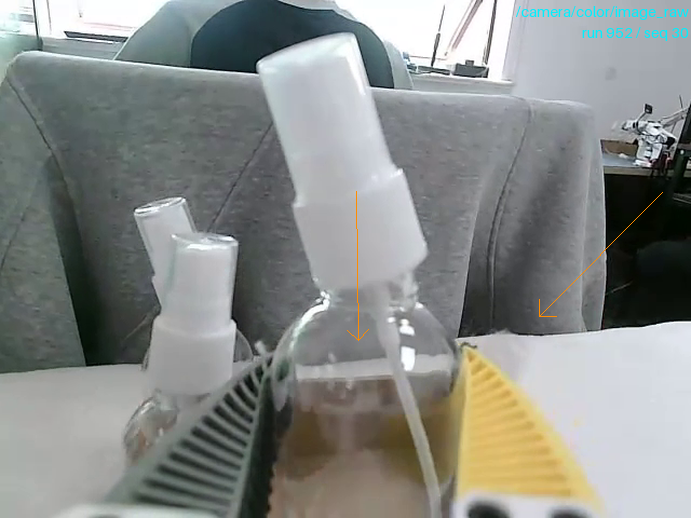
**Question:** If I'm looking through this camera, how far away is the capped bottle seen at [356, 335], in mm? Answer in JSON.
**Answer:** {"answer_mm": 98}

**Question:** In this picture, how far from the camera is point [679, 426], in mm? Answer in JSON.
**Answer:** {"answer_mm": 309}

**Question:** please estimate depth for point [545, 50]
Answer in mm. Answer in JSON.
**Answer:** {"answer_mm": 2058}

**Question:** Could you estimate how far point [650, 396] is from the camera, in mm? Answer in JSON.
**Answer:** {"answer_mm": 340}

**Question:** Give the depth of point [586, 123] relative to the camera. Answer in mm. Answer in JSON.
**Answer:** {"answer_mm": 420}

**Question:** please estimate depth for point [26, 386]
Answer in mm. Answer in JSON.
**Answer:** {"answer_mm": 307}

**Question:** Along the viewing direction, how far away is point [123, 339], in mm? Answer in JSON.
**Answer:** {"answer_mm": 373}

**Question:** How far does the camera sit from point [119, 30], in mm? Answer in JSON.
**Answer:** {"answer_mm": 1792}

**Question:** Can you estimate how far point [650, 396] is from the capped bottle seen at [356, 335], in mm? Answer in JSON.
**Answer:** {"answer_mm": 329}

